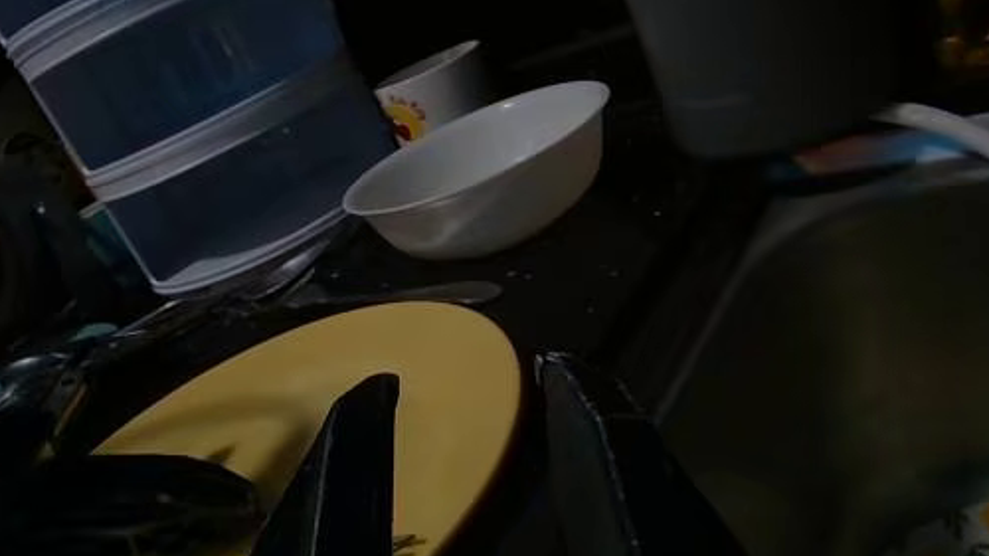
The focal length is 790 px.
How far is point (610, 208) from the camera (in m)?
0.407
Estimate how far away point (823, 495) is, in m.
0.381
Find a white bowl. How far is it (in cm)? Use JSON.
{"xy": [477, 186], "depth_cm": 37.5}
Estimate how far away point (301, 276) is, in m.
0.517
